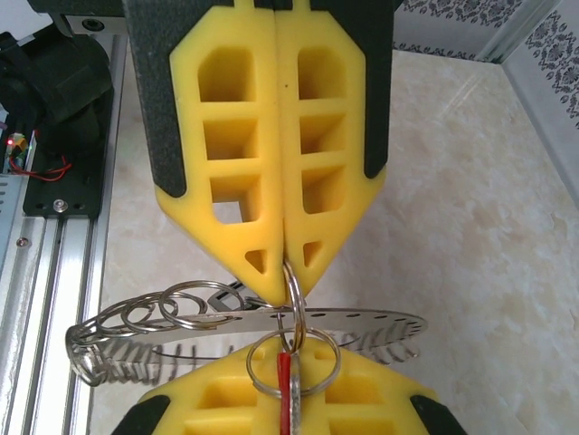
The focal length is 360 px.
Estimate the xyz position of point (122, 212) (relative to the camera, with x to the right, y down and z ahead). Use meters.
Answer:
(-0.186, -0.010, 0.394)

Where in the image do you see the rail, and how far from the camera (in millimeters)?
[54, 263], 354 millimeters

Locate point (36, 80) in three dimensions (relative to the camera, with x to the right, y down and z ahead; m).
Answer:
(-0.208, -0.116, 0.289)

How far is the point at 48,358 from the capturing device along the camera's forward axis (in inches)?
12.47

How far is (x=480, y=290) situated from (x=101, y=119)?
0.53 metres

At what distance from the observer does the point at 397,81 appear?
0.62 meters

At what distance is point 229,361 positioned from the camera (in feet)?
0.25

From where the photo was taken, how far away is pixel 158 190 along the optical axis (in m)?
0.07

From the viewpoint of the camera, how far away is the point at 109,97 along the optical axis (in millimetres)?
456

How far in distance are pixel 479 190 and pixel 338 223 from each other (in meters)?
0.55

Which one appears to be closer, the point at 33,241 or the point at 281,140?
the point at 281,140

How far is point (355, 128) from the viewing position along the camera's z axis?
8.0 centimetres

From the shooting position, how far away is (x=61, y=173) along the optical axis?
387 millimetres

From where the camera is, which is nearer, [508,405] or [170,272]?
[170,272]

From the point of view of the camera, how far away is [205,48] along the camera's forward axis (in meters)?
0.07

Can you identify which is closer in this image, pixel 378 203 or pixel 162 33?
pixel 162 33
